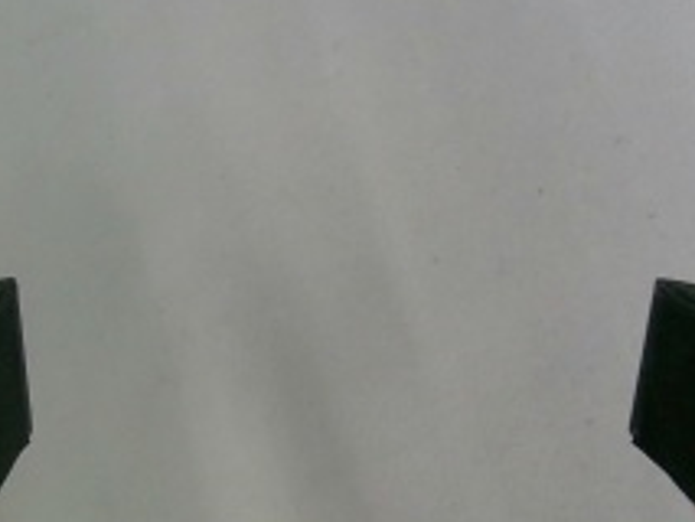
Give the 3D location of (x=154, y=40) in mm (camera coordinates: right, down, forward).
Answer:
(-56, -64, 200)

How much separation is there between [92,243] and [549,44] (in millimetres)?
139

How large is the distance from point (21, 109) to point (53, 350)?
0.07 m

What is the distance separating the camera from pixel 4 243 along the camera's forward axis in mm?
193

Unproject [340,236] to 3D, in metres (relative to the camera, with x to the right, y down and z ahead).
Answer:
(-0.002, -0.007, 0.197)

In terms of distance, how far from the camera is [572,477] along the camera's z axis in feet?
0.64

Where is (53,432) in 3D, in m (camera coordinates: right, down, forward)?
(-0.082, 0.048, 0.190)

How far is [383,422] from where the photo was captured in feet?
0.63

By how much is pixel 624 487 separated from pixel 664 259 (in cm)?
6.1

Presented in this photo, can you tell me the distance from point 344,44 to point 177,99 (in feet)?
0.16

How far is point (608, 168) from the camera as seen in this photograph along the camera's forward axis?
7.93 inches

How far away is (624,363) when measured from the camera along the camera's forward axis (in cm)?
19.7

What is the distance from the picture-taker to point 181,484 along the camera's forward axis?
0.622ft

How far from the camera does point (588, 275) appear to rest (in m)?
0.20

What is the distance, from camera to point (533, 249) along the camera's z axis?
0.20 metres

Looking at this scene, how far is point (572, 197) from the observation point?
0.657 ft

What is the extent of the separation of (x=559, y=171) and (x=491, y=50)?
0.04 meters
